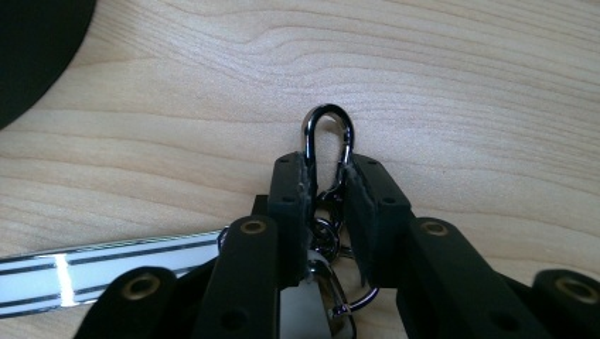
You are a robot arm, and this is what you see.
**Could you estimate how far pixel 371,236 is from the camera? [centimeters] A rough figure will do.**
7 cm

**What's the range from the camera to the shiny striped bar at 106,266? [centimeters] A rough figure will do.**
9 cm

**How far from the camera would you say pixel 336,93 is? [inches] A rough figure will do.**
5 in

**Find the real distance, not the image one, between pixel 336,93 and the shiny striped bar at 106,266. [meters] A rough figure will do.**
0.10 m

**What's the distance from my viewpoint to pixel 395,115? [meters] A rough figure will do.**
0.11 m

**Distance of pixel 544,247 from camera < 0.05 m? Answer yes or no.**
no

